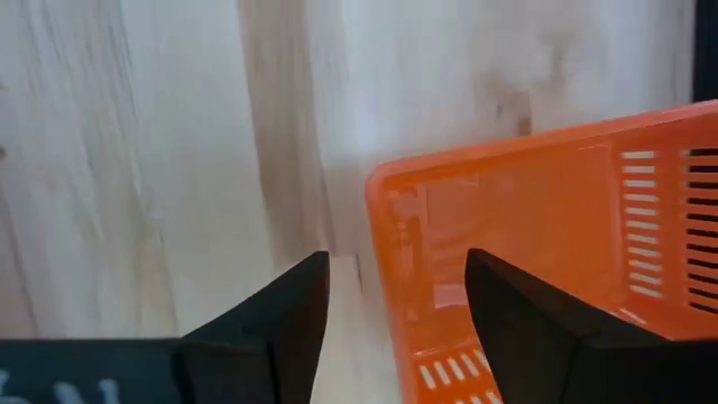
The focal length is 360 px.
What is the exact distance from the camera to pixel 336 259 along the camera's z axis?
0.164 meters

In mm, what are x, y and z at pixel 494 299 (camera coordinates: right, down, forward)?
(31, 23, 85)

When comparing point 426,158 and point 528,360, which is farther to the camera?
point 426,158

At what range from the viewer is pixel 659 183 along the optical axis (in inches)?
6.64

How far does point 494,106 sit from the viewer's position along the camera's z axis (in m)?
0.169

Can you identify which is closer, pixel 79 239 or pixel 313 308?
pixel 313 308

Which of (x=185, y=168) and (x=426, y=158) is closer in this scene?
(x=426, y=158)

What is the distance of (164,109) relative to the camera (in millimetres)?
142

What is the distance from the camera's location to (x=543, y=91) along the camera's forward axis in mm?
173

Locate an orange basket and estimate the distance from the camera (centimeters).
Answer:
(539, 225), 18.0 centimeters

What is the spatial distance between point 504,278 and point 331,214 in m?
0.092

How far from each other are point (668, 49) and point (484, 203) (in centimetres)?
12.6

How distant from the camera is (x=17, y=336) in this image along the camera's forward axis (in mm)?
142

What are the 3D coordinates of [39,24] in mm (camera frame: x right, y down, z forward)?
(-117, -66, 131)

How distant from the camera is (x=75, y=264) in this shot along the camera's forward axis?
143mm

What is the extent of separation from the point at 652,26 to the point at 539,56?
65 millimetres

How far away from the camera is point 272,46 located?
0.147m

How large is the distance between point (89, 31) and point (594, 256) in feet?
0.812
